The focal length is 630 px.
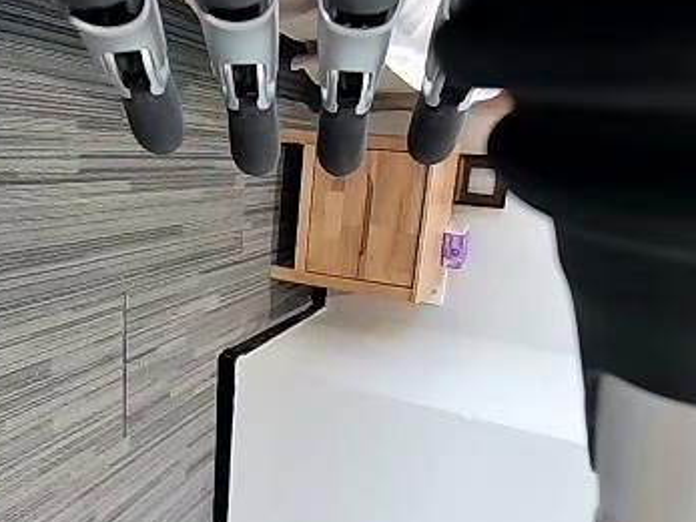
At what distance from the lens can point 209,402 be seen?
1437 mm

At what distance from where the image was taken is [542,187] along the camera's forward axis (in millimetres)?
73

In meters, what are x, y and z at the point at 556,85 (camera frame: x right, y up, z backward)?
(0.020, 0.017, -0.062)

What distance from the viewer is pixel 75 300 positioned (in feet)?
3.289

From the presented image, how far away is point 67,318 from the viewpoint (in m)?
0.989

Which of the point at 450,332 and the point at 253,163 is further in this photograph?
the point at 450,332

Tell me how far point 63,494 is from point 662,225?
116.3 cm

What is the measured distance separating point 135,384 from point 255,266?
0.472 meters

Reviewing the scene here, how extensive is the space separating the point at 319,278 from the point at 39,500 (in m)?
0.826

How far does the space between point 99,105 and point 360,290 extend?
773 mm

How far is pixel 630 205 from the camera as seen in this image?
6.5 centimetres

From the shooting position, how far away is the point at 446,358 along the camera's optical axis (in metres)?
1.593

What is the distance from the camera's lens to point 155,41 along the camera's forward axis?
0.436 ft

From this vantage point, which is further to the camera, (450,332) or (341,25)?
(450,332)

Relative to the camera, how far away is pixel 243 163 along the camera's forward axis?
0.597 ft

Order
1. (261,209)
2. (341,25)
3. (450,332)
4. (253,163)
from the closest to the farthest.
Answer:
(341,25), (253,163), (261,209), (450,332)

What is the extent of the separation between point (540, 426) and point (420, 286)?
1.459 ft

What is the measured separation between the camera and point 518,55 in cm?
6.2

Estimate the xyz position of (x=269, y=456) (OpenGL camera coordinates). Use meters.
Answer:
(-0.186, -0.465, -1.458)

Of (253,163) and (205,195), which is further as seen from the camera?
(205,195)

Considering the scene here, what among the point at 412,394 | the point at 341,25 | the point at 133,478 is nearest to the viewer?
the point at 341,25

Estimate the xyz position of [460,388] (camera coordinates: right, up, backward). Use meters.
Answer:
(0.253, -0.288, -1.400)

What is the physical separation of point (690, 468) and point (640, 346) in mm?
19
